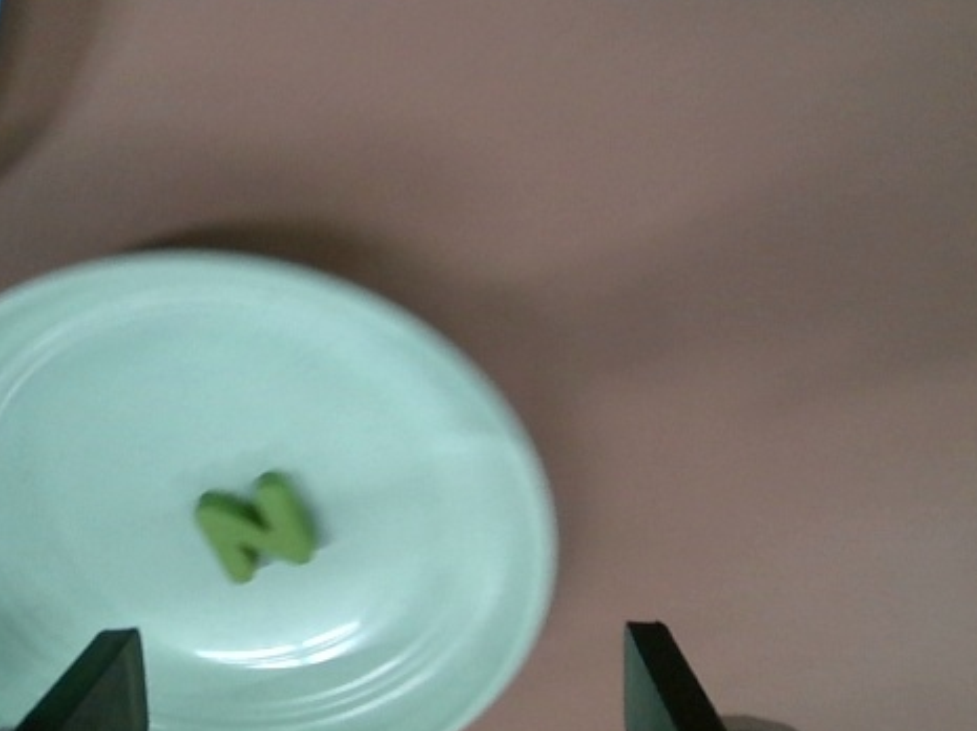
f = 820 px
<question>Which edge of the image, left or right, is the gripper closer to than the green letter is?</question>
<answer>right</answer>
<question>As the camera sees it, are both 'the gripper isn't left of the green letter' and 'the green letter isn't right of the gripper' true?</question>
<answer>yes</answer>
